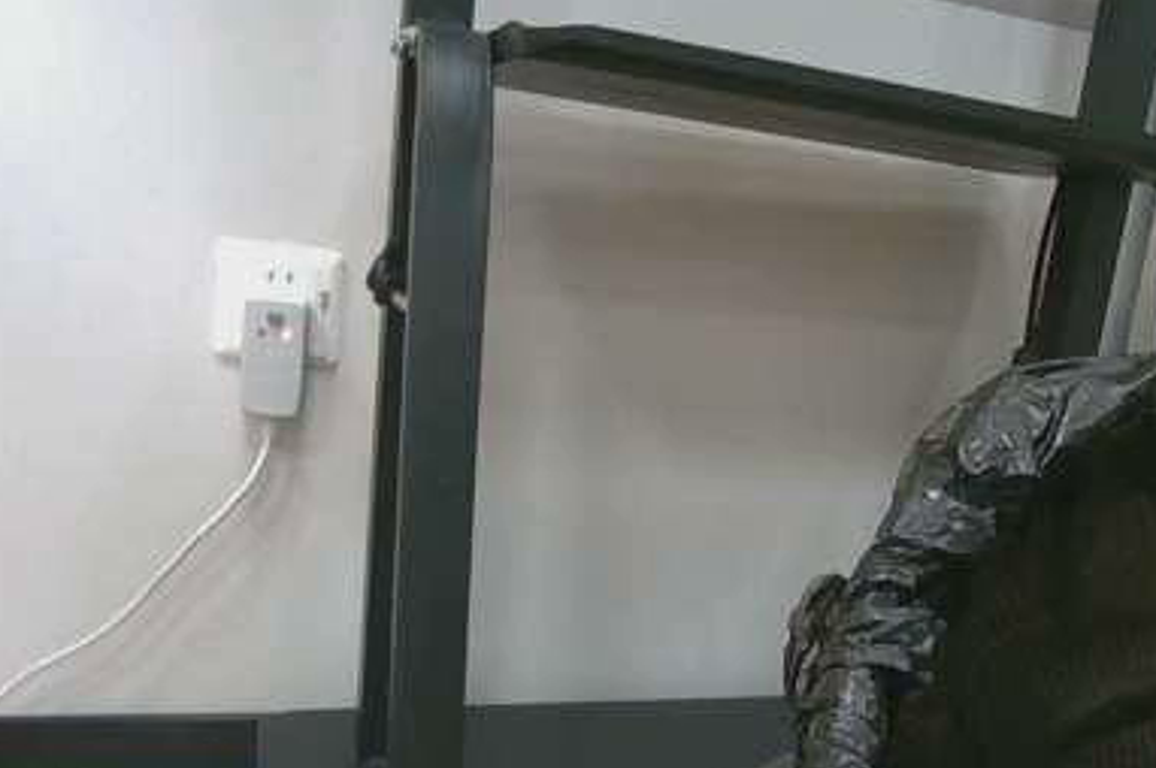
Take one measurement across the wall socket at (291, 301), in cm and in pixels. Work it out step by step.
Real size ≈ 8.8 cm
Edge pixels: (215, 296), (342, 305)
Size in the image = √((342 - 215)² + (305 - 296)²) = 127 px
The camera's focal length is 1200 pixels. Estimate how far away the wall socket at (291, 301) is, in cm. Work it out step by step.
Depth = focal length × real size / size in the image = 1200 × 8.8 / 127 = 83.1 cm
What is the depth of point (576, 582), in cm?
102.3
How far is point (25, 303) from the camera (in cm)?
83.0
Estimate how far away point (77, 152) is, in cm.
81.3
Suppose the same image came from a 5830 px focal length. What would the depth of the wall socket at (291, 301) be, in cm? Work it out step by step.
Depth = focal length × real size / size in the image = 5830 × 8.8 / 127 = 404.0 cm
